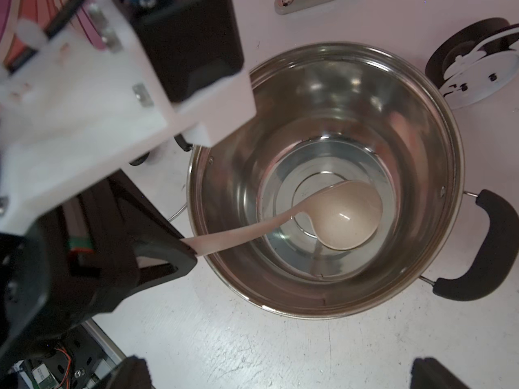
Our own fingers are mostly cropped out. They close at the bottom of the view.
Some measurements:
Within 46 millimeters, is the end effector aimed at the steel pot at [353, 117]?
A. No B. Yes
A

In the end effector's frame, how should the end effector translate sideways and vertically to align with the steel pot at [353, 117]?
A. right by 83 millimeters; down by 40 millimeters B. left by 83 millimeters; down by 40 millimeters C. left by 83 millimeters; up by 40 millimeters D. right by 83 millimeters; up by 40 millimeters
D

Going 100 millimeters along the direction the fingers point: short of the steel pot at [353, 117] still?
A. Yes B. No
A

